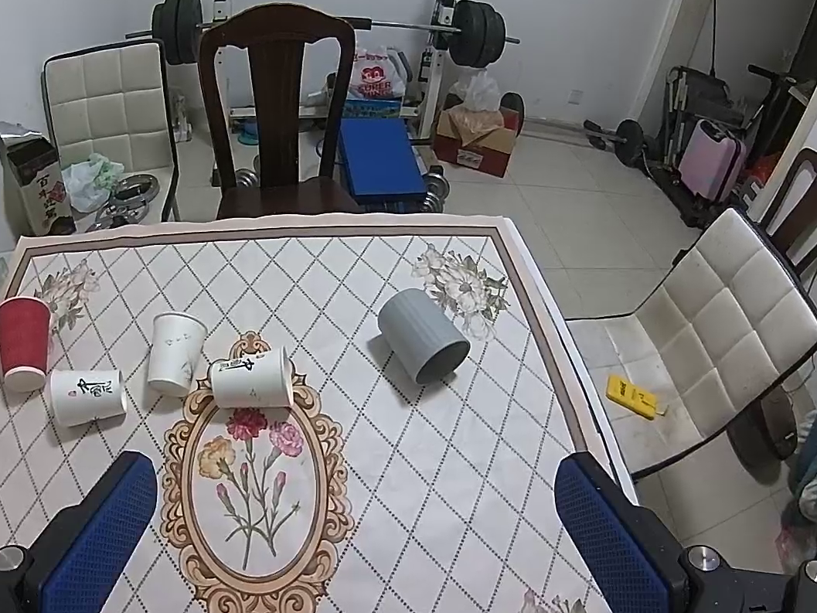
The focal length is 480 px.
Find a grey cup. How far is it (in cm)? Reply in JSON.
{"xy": [421, 335], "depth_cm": 56.8}
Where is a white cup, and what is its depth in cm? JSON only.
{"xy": [176, 346], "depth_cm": 54.5}
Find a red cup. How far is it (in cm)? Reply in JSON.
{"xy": [22, 318], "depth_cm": 52.8}
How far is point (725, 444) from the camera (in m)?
1.365
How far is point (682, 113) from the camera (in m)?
2.213
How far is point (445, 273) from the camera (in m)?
0.743
